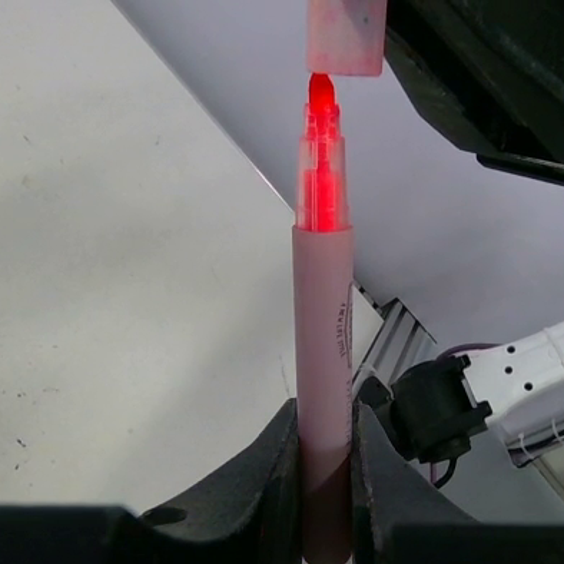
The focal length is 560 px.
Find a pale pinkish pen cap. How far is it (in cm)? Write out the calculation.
Position in the image: (345, 37)
Endpoints: (307, 38), (384, 38)
Size in the image = 384 - 307 = 77 px
True size: about 1.2 cm
Distance = focal length * true size / size in the image = 560 * 1.2 / 77 = 8.7 cm
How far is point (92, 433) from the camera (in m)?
0.390
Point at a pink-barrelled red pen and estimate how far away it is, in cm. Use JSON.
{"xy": [327, 329], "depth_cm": 10.2}
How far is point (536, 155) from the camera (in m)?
0.136
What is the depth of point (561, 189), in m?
0.676
